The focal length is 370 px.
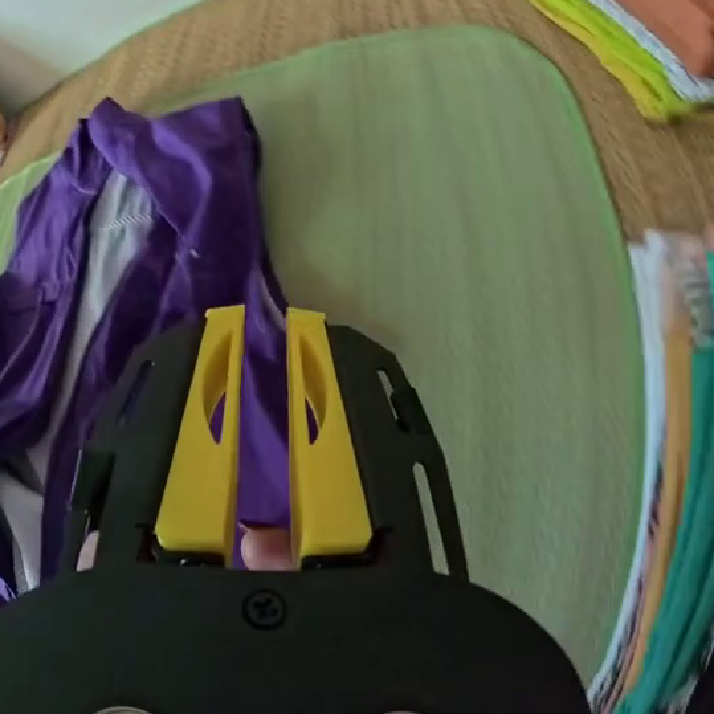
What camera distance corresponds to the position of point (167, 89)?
35.3cm

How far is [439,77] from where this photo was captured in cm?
27.0

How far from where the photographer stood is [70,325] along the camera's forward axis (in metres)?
0.296

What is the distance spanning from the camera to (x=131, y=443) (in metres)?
0.067

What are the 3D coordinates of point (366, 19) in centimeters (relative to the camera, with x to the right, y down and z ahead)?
(3.4, -36.4, 30.5)

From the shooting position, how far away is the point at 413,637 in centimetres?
4.7

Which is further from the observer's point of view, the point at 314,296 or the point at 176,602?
the point at 314,296

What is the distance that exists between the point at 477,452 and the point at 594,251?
0.494 ft

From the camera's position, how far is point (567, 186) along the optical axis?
0.232 m

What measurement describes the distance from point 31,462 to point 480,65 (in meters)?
0.577

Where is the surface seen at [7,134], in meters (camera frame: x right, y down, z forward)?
(-0.730, -0.480, 0.457)

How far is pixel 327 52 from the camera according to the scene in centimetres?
30.2

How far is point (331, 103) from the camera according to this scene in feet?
0.943

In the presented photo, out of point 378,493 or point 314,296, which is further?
point 314,296

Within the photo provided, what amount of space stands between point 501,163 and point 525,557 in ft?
0.849

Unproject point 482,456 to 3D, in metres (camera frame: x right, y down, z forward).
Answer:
(0.076, 0.059, 0.215)

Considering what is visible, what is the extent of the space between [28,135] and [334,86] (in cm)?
66.6

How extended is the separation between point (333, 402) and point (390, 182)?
22.6 cm

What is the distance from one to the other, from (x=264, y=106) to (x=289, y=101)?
0.090ft

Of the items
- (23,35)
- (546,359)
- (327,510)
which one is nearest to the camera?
(327,510)

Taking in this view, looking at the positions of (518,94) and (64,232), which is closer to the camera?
(518,94)

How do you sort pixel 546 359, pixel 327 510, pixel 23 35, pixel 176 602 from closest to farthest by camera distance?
pixel 176 602, pixel 327 510, pixel 546 359, pixel 23 35

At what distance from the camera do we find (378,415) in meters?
0.087
